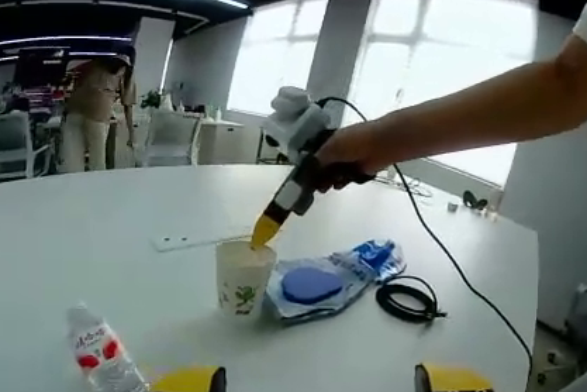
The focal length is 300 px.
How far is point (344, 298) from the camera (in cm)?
45.1
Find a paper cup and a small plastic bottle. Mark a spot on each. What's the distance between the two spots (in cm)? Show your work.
Paper cup: pixel (242, 265), depth: about 30.6 cm
Small plastic bottle: pixel (117, 381), depth: about 17.2 cm
Offset in the image plane: about 11.3 cm
Depth offset = 30.6 - 17.2 = 13.4 cm
Total distance = sqrt(offset in the image plane^2 + depth offset^2) = sqrt(11.3^2 + 13.4^2) = 17.5 cm
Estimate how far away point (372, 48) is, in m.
2.625
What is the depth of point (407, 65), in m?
2.428
